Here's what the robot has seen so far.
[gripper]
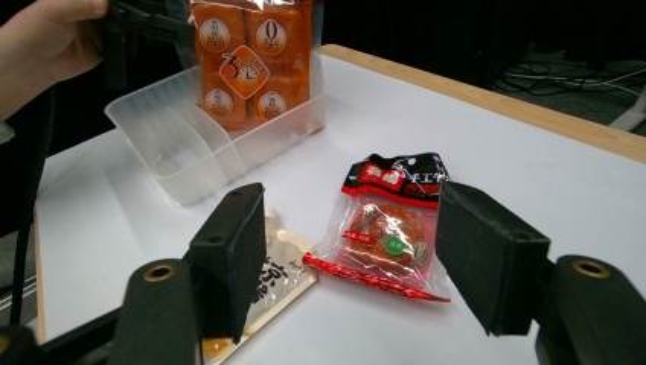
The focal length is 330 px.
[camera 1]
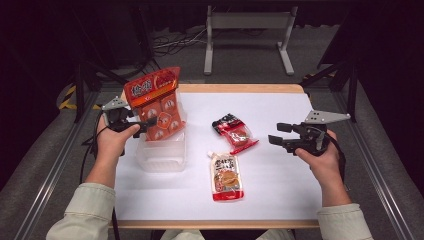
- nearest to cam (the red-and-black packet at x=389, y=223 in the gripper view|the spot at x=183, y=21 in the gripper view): the red-and-black packet at x=389, y=223 in the gripper view
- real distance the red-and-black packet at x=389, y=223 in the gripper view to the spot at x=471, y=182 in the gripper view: 11.1 cm
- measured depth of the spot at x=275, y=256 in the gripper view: 28.2 cm
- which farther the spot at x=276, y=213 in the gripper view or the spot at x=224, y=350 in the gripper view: the spot at x=276, y=213 in the gripper view
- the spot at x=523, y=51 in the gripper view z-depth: 180.8 cm
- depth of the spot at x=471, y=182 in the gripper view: 32.7 cm
